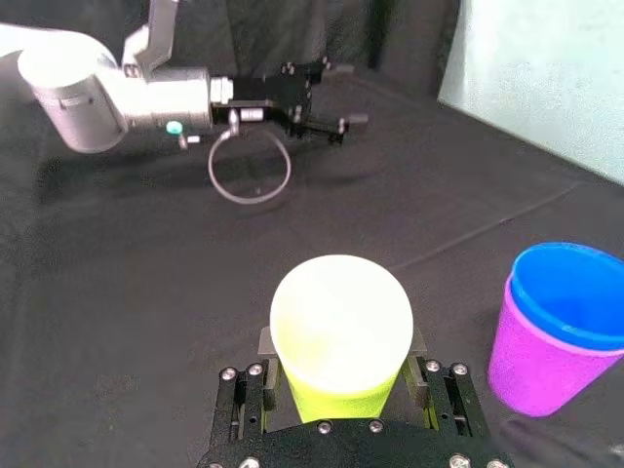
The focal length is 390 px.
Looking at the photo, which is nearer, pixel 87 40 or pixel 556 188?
pixel 87 40

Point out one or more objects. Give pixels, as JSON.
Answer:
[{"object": "cup", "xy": [340, 327]}]

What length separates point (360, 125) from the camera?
0.366m

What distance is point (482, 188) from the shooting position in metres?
0.428

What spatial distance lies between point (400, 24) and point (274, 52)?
276mm

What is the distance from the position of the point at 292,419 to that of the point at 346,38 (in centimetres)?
78.5

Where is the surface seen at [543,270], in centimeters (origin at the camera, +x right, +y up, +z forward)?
(13.1, -1.8, 22.0)

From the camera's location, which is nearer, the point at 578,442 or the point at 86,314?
the point at 578,442

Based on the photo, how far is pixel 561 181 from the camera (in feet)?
1.412

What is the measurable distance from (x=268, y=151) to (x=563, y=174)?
1.182 ft

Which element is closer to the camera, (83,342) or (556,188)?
(83,342)

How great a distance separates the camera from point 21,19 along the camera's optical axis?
1.965 ft

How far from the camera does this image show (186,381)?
10.34 inches

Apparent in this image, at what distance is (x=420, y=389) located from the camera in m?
0.153

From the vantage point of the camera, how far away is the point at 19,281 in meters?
0.345

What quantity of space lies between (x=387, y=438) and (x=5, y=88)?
0.417m

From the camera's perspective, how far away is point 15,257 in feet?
1.217

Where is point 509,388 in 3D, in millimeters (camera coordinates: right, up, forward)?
(116, -89, 229)
